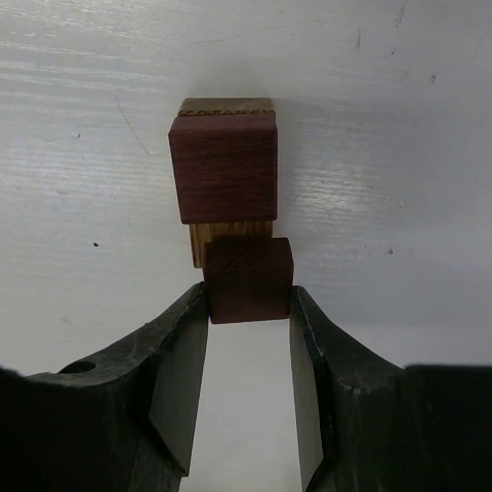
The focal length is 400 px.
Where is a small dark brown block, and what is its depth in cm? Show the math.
Location: (248, 277)
Endpoints: (205, 281), (292, 279)
Size in pixels = sqrt((292 - 205)**2 + (281 - 279)**2) = 87 px
Actual size ~ 2.9 cm
Depth = focal length * actual size / size in pixels = 400 * 2.9 / 87 = 13.3 cm
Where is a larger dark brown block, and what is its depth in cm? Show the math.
Location: (224, 166)
Endpoints: (222, 114), (226, 222)
Size in pixels = sqrt((226 - 222)**2 + (222 - 114)**2) = 108 px
Actual size ~ 3.1 cm
Depth = focal length * actual size / size in pixels = 400 * 3.1 / 108 = 11.5 cm
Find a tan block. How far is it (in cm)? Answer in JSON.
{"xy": [200, 242], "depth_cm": 14.6}
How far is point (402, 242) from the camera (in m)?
0.17
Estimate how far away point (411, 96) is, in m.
0.14
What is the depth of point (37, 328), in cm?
18.5
